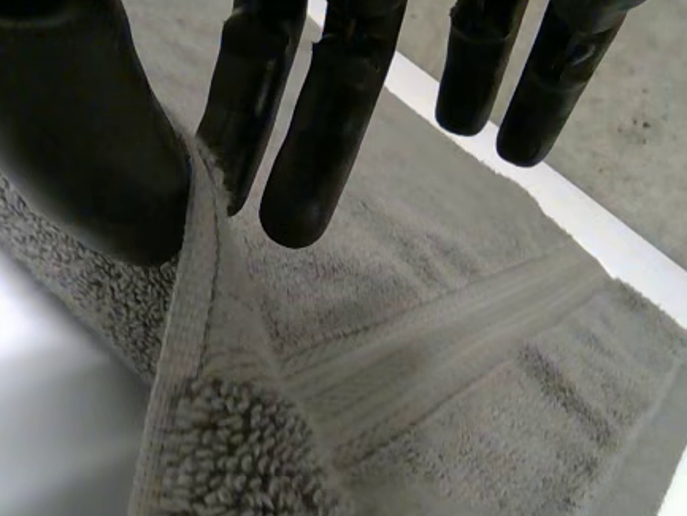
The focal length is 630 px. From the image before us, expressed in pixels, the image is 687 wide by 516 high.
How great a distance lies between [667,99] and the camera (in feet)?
1.919

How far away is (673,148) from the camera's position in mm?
588

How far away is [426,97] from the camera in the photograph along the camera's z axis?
0.636 metres

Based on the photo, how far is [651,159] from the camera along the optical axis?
0.598 m

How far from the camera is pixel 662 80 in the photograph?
58.5cm

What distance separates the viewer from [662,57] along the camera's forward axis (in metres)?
0.583

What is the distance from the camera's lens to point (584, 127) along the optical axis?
624 mm

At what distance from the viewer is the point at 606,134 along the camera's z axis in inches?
24.18

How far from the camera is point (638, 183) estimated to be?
606mm
